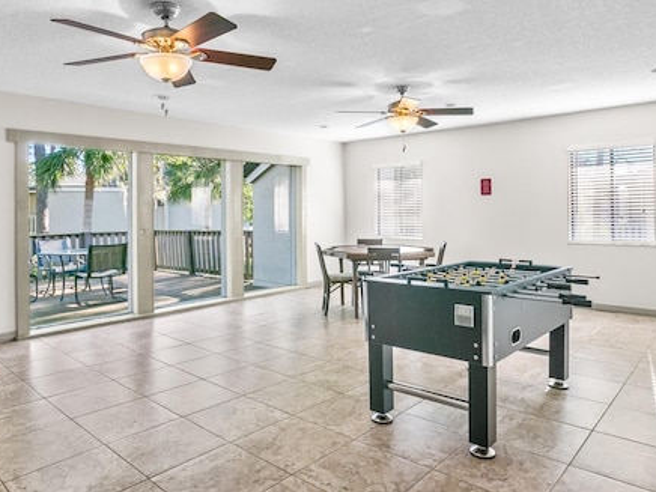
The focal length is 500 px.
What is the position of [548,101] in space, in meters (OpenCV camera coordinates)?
(2.51, -1.65, 5.73)

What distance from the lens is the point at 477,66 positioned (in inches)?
173

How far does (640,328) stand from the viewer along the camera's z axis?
5.31 m

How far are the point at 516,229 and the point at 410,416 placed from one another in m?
4.52

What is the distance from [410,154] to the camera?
314 inches

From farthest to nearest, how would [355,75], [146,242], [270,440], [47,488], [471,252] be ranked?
1. [471,252]
2. [146,242]
3. [355,75]
4. [270,440]
5. [47,488]

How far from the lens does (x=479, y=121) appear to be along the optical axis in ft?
22.5

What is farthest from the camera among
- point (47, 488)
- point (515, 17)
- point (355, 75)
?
point (355, 75)

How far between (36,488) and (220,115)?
4.86 m

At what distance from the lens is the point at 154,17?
10.4 feet

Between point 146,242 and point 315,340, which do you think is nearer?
point 315,340

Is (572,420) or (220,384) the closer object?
(572,420)

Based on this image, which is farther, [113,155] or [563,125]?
[113,155]

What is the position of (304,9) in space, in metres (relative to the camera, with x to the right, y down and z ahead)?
(-0.15, -1.48, 3.11)

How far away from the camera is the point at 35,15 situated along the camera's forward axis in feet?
10.2

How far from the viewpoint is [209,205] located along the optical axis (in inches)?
382

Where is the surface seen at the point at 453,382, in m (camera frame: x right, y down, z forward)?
(0.92, 1.00, 3.65)

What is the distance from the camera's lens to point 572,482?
90.7 inches

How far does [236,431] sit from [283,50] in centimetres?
278

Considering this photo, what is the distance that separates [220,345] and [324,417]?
6.60 feet

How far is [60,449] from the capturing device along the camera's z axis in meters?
2.62

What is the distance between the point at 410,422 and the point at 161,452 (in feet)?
4.68

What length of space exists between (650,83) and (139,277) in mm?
5901
